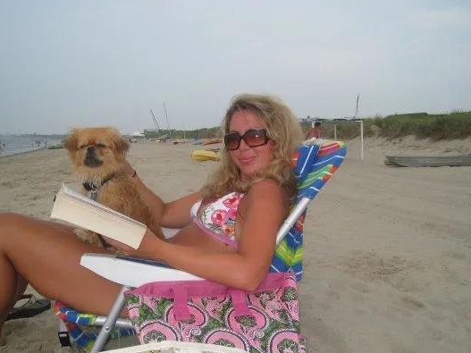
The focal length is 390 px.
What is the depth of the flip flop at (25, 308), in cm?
258.2
